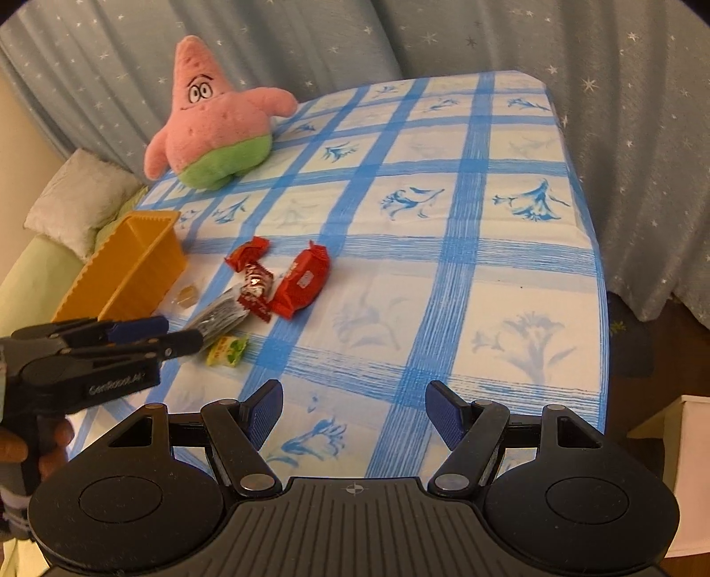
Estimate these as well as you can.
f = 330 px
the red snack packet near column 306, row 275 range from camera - 25.0 cm
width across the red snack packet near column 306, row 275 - 2.9 cm
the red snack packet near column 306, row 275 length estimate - 6.4 cm
